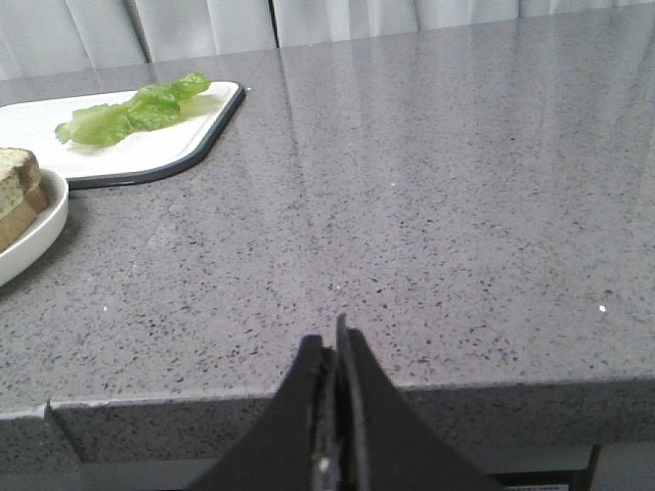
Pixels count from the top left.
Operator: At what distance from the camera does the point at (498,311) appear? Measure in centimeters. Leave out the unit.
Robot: 21.5
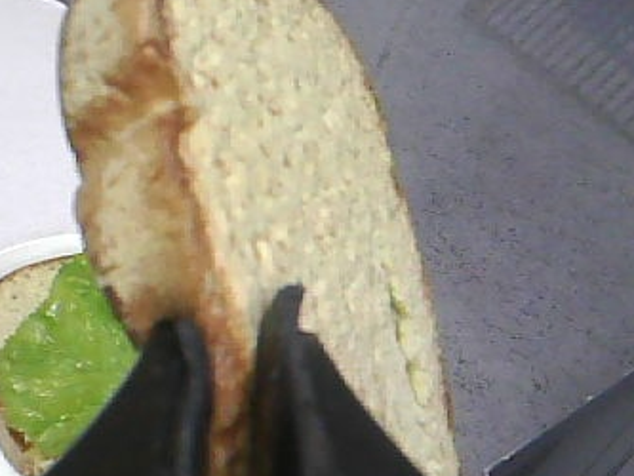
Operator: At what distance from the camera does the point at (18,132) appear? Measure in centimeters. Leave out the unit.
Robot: 53.2
